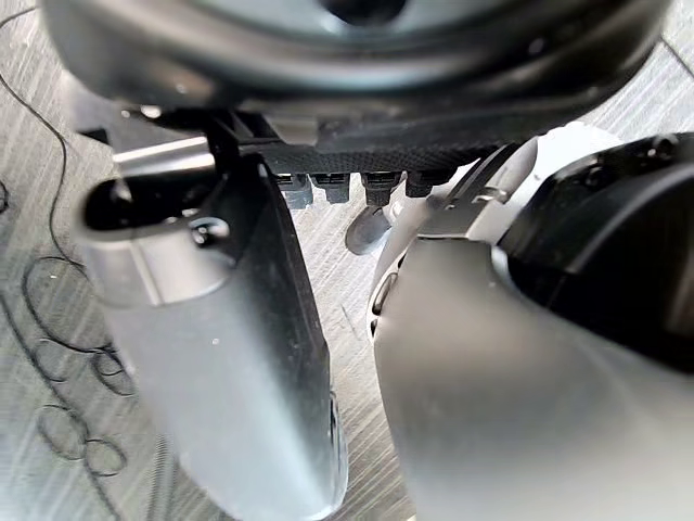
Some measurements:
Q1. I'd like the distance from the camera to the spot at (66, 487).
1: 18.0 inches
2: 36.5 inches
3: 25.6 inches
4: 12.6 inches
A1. 2

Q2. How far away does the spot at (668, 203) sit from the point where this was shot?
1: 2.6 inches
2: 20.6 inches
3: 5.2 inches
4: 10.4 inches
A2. 1

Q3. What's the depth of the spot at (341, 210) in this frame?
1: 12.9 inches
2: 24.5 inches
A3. 2

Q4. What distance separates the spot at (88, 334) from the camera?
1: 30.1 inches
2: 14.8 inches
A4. 1

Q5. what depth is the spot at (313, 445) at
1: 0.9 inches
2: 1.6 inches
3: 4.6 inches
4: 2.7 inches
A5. 4

